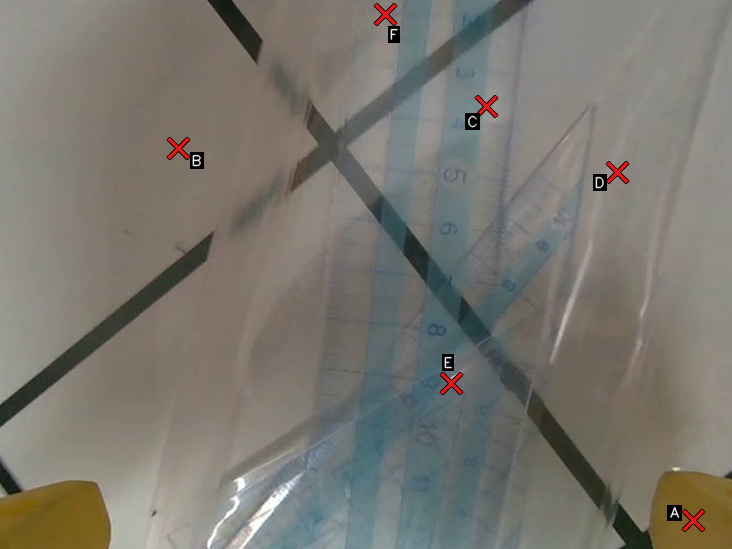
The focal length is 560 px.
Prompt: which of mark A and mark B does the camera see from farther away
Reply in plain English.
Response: Of the pair mark A and mark B, the one farther out is mark B.

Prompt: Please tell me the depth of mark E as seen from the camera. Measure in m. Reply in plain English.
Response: The estimated depth of mark E from the camera is 0.109 m.

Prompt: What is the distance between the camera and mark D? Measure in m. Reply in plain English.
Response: The camera is separated from mark D by 0.108 m.

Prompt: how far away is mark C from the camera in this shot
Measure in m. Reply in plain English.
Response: Seen from the camera, mark C lies at a depth of 0.110 m.

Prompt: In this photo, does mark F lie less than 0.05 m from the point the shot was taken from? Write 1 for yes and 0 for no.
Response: 0

